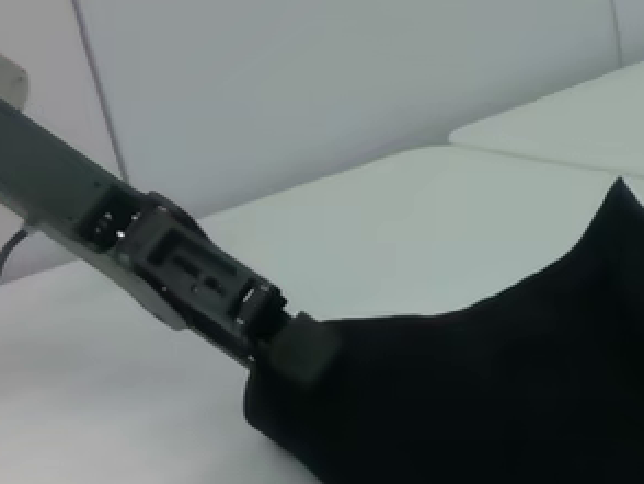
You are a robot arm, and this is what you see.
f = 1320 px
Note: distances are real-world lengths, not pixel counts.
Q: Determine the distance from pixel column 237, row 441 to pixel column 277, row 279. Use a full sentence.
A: Going straight from pixel column 237, row 441 to pixel column 277, row 279 covers 189 millimeters.
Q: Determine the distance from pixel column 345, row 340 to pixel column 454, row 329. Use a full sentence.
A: Going straight from pixel column 345, row 340 to pixel column 454, row 329 covers 45 millimeters.
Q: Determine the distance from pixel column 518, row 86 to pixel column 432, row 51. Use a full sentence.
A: Going straight from pixel column 518, row 86 to pixel column 432, row 51 covers 79 millimeters.
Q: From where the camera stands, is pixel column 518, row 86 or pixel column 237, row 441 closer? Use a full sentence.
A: Between pixel column 518, row 86 and pixel column 237, row 441, the one that comes first in depth is pixel column 237, row 441.
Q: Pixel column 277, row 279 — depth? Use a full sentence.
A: The distance between the camera and pixel column 277, row 279 comes out to 696 millimeters.
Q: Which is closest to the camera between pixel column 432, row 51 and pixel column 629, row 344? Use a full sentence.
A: Between pixel column 432, row 51 and pixel column 629, row 344, the one that comes first in depth is pixel column 629, row 344.
